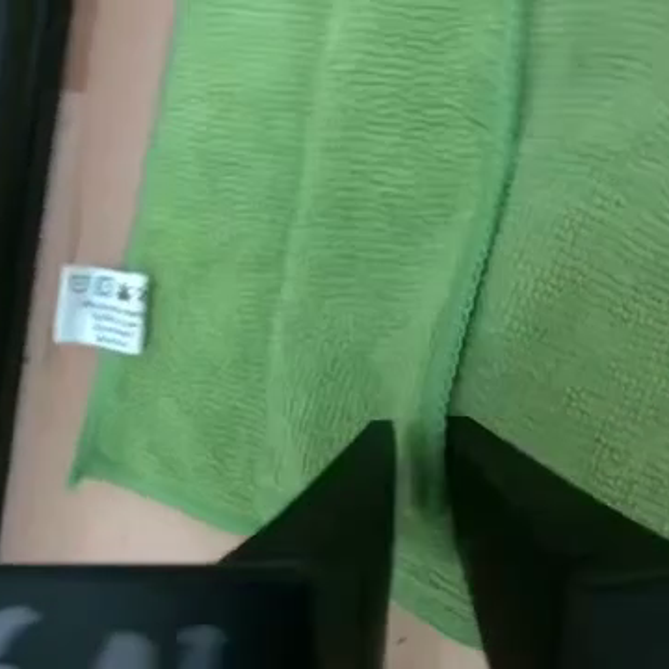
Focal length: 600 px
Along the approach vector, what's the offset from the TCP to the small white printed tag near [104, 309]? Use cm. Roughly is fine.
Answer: approximately 5cm
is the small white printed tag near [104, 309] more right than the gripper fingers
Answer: nope
